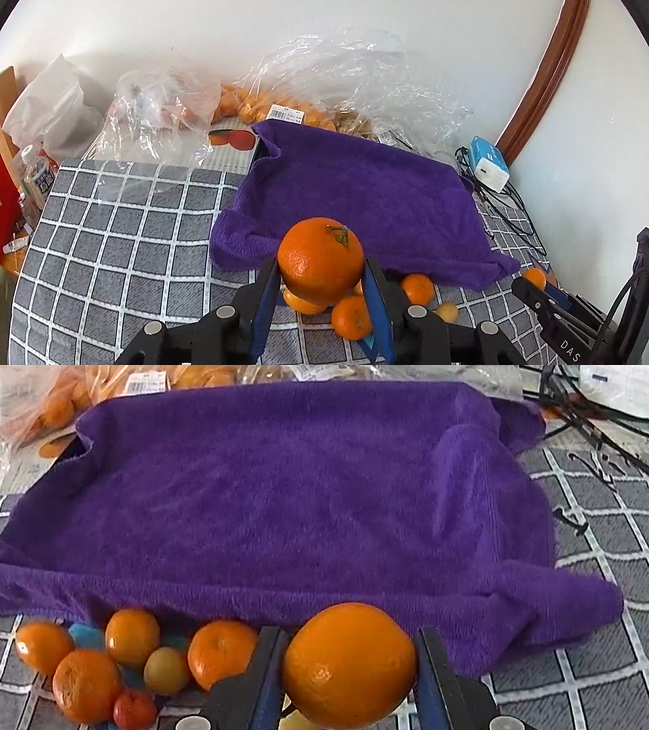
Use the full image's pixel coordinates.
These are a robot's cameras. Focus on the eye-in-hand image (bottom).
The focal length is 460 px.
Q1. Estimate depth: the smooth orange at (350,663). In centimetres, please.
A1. 9.8 cm

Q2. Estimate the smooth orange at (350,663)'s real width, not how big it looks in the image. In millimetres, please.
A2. 31 mm

